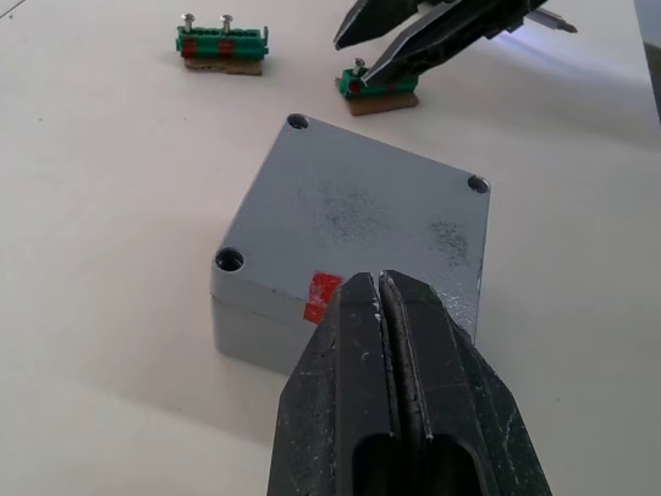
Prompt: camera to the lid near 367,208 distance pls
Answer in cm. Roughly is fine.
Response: 15cm, roughly.

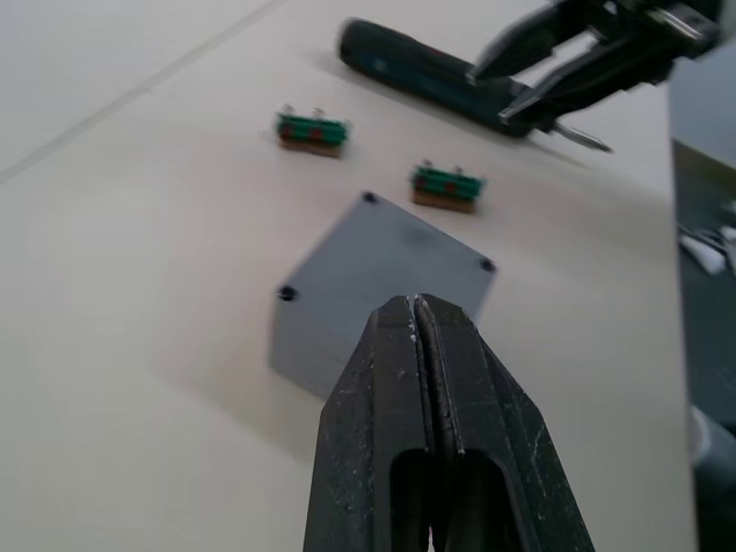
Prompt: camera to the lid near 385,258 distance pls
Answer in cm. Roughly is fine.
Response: 19cm, roughly.

